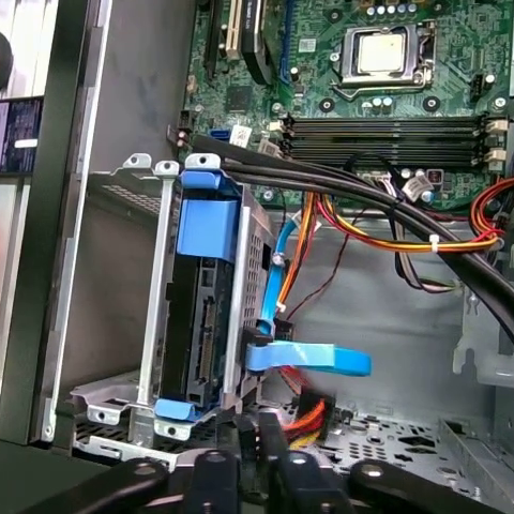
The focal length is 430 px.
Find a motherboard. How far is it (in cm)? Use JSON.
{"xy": [324, 82], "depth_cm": 33.3}
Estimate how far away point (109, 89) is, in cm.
26.1
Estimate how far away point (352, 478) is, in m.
0.10
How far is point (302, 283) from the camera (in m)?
0.34
